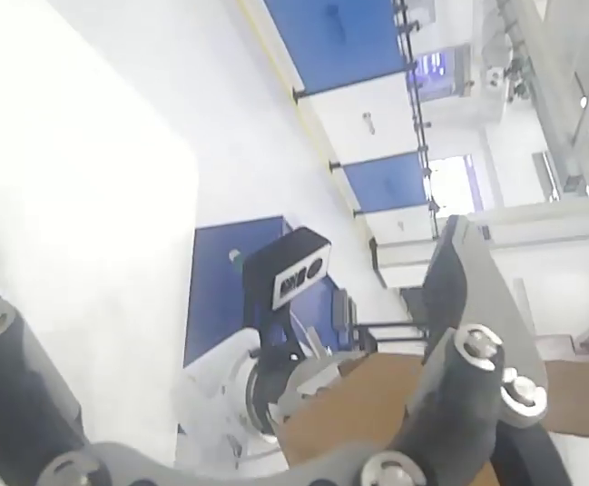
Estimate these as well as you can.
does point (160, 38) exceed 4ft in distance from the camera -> Yes
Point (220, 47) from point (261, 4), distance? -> 3ft
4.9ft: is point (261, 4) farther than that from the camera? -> Yes
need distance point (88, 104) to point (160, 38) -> 6ft
